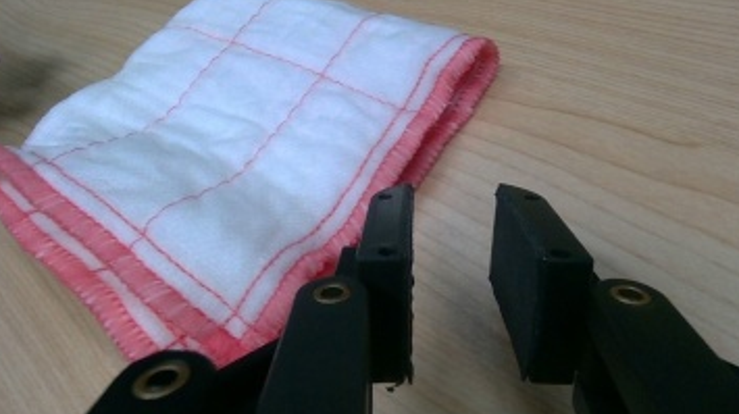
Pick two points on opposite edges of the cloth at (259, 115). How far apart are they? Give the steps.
True size ~ 13.2 cm
Opposite edges: (76, 290), (369, 12)
Size in the image = sqrt((369 - 76)**2 + (290 - 12)**2) = 404 px
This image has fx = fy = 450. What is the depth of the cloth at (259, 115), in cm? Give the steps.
Depth = focal length * true size / size in the image = 450 * 13.2 / 404 = 14.7 cm
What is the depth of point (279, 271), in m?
0.123
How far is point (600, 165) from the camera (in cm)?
13.9
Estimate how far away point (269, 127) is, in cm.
15.2
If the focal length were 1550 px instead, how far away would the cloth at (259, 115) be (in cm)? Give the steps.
Depth = focal length * true size / size in the image = 1550 * 13.2 / 404 = 50.6 cm
